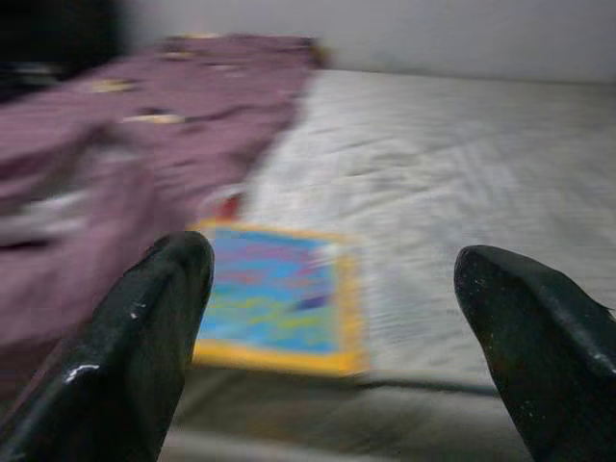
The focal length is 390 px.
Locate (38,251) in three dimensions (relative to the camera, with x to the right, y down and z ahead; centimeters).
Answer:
(-25.0, 1.8, 36.2)

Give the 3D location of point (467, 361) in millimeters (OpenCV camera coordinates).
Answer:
(119, 98, 295)

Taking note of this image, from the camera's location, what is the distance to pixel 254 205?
1.628 feet

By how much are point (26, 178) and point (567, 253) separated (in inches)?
21.67

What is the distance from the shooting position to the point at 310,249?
1.300 feet

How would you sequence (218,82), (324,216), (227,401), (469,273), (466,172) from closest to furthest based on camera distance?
1. (469,273)
2. (227,401)
3. (324,216)
4. (466,172)
5. (218,82)

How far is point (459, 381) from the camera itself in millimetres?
281

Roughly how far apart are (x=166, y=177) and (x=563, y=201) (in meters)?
0.532

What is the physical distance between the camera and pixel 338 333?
30.1 cm

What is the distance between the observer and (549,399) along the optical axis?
0.064 metres

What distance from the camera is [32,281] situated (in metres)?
0.276

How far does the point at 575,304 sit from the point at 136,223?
1.056 ft

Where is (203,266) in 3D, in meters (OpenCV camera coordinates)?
(-0.026, 0.008, 0.095)

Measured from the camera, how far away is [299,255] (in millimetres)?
386

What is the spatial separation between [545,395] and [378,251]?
35.2 cm

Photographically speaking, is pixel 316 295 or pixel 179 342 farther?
pixel 316 295

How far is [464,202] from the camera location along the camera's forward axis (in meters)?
0.522

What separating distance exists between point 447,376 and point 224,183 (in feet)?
1.043

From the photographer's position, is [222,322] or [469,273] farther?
[222,322]

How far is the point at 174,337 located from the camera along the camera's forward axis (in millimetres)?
75

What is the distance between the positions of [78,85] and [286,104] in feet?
1.734

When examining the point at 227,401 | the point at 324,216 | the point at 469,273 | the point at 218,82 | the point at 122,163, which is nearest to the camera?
the point at 469,273

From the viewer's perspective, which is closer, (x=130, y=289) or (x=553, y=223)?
(x=130, y=289)
